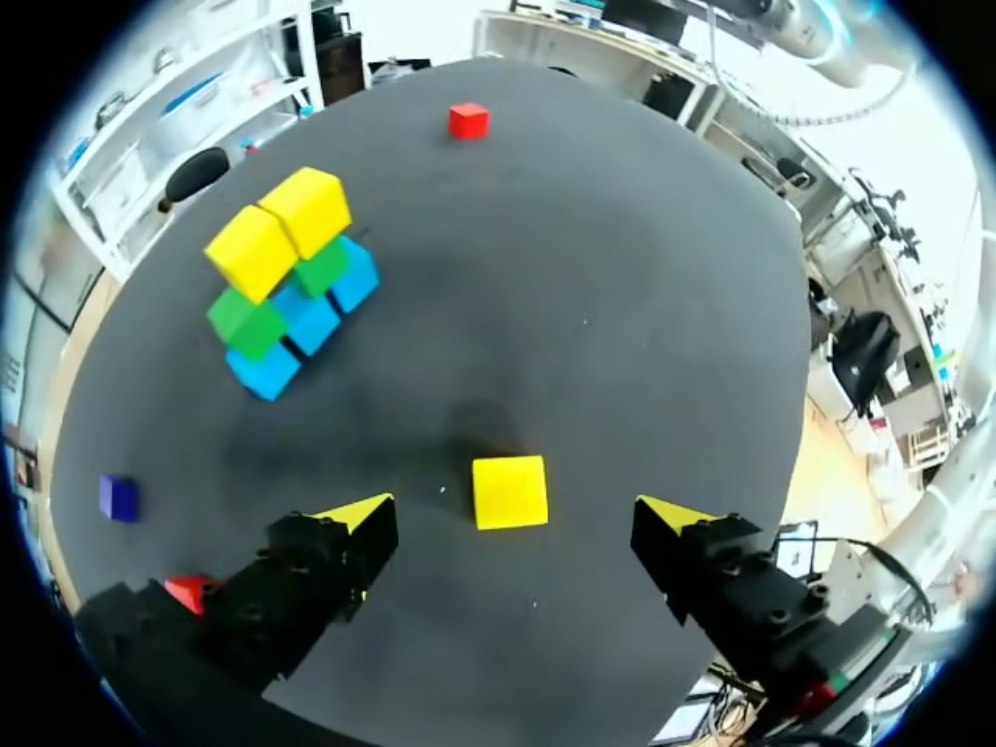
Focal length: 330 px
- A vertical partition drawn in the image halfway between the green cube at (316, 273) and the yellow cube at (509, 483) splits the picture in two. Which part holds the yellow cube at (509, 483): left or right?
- Right.
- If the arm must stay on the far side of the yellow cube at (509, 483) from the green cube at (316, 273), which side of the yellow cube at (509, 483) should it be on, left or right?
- Right.
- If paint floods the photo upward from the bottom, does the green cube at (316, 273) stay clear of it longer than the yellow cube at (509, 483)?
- Yes.
